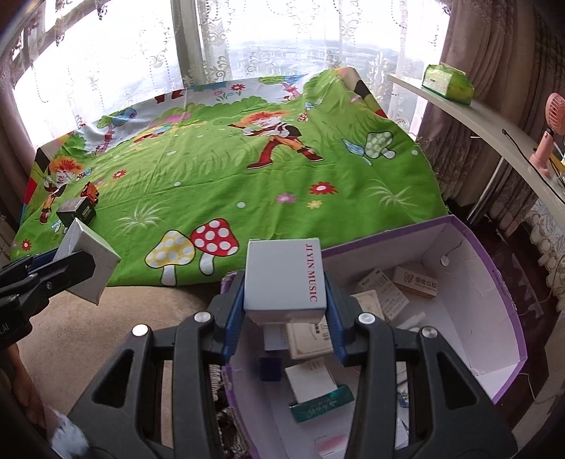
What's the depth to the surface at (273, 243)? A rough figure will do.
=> The photo places the surface at (273, 243) at a depth of 118 mm.
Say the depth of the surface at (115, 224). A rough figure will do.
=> The z-distance from the camera to the surface at (115, 224) is 252 mm.
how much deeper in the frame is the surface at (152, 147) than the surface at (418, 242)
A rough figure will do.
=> The range offset of the surface at (152, 147) beyond the surface at (418, 242) is 156 mm.
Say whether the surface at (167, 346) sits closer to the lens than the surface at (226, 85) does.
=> Yes
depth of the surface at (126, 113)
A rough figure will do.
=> The surface at (126, 113) sits 521 mm from the camera.
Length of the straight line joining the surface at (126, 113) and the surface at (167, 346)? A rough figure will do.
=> Taking depth into account, the surface at (126, 113) and the surface at (167, 346) are 787 mm apart.
